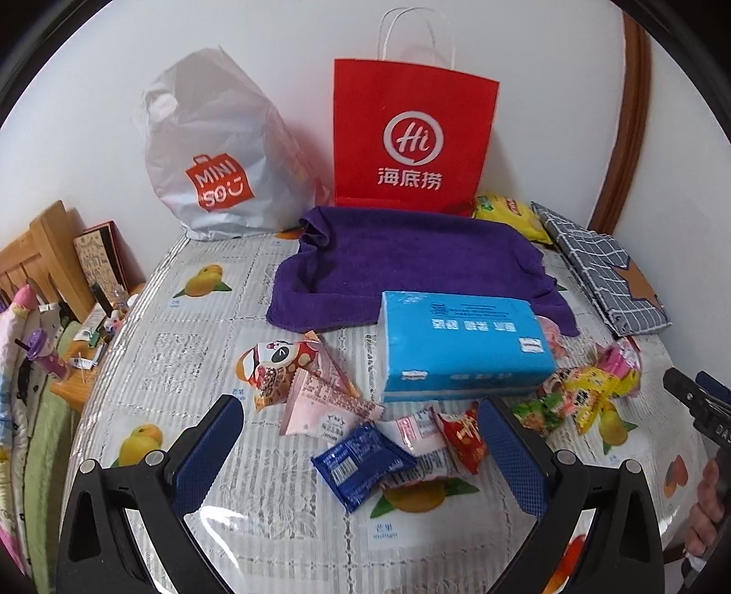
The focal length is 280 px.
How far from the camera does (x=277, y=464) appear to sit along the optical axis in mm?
194

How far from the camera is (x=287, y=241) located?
400 millimetres

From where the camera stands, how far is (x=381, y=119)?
31.3 cm

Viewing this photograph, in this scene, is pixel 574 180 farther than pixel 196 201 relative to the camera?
Yes

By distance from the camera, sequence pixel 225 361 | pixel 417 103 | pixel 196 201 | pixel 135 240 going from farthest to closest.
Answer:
pixel 135 240
pixel 196 201
pixel 417 103
pixel 225 361

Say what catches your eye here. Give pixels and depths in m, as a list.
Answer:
- white plastic bag (219, 156): 0.291 m
- blue tissue box (461, 343): 0.210 m
- panda-print packet (278, 366): 0.194 m
- fruit-print tablecloth (192, 347): 0.264 m
- red paper bag (411, 137): 0.332 m
- pale pink sachet (320, 402): 0.201 m

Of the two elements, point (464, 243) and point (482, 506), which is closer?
point (482, 506)

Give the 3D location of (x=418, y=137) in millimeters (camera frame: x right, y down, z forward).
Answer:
(81, -253, 330)

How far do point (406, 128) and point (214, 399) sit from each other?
404 millimetres

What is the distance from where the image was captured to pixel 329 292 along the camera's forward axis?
32.3cm

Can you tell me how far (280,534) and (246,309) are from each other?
23.9 cm

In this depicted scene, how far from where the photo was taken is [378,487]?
183 millimetres

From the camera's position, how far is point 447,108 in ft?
0.957

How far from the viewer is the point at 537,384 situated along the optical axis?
0.218 metres

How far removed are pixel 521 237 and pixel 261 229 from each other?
0.422 metres

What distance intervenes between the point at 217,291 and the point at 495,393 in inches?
13.21

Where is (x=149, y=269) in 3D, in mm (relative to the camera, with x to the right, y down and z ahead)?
(-569, -130, 591)

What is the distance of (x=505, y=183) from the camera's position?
1.617 ft
